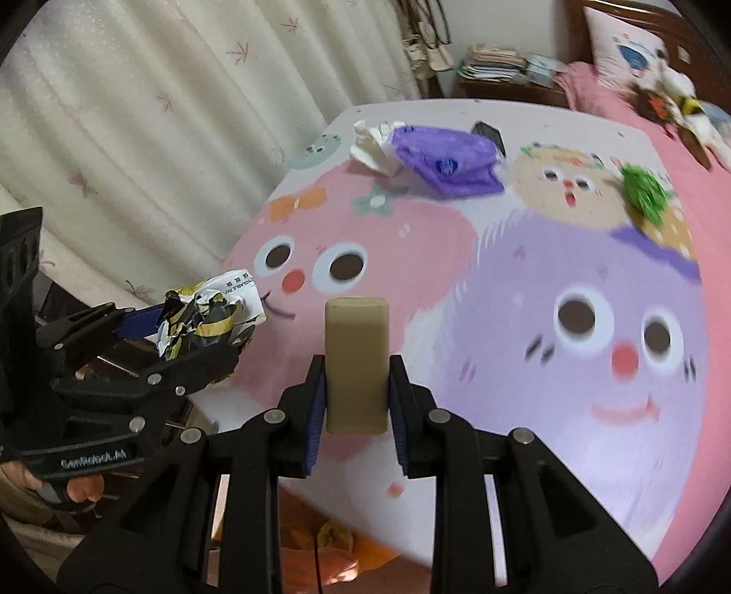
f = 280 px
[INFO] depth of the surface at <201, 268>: 43.2 centimetres
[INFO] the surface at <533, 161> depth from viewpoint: 28.8 centimetres
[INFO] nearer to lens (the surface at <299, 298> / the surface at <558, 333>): the surface at <558, 333>
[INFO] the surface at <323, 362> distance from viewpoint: 10.5 centimetres
